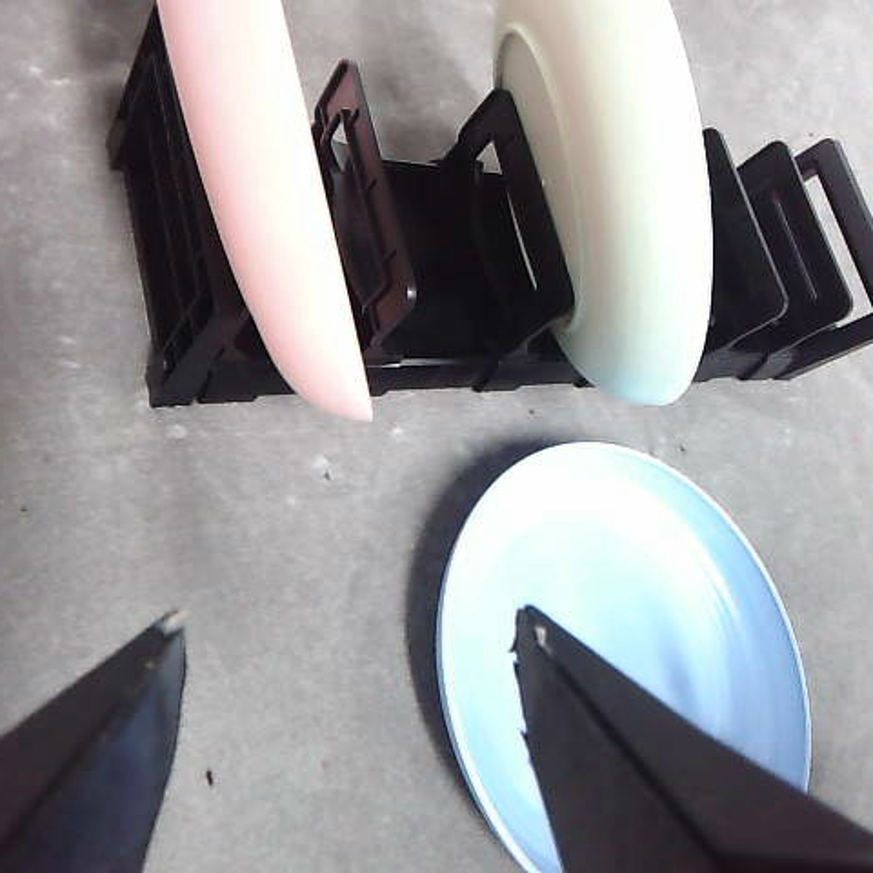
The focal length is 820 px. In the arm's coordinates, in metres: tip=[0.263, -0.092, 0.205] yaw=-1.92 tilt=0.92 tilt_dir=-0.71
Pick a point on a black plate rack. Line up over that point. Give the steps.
Black plate rack: at (453, 301)
Where the gripper would land: (120, 768)
Error right in the picture: about 0.124 m
Error up in the picture: about 0.207 m
Picture right, in the arm's axes = (cos(yaw), sin(yaw)) = (cos(-1.92), sin(-1.92)) = (-0.342, -0.940)
Picture up, in the arm's axes = (-sin(yaw), cos(yaw)) = (0.940, -0.342)
Move = error right * picture right + error up * picture up = 0.124 * (-0.342, -0.940) + 0.207 * (0.940, -0.342) = (0.152, -0.187) m
Target = tip + move = (0.263, -0.092) + (0.152, -0.187) = (0.415, -0.279) m
Length of the move = sqrt(0.152^2 + (-0.187)^2) = 0.241 m
Lined up already (within 0.02 m)? 0.241 >= 0.02, so no
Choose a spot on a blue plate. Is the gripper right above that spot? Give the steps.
Blue plate: at (590, 531)
Where the gripper would land: (120, 768)
Error right in the picture: about 0.208 m
Error up in the picture: about 0.113 m
Picture right, in the arm's axes = (cos(yaw), sin(yaw)) = (cos(-1.92), sin(-1.92)) = (-0.342, -0.940)
Picture up, in the arm's axes = (-sin(yaw), cos(yaw)) = (0.940, -0.342)
Move = error right * picture right + error up * picture up = 0.208 * (-0.342, -0.940) + 0.113 * (0.940, -0.342) = (0.035, -0.234) m
Target = tip + move = (0.263, -0.092) + (0.035, -0.234) = (0.298, -0.326) m
Length of the move = sqrt(0.035^2 + (-0.234)^2) = 0.237 m
Lined up (within 0.02 m)? 0.237 >= 0.02, so no
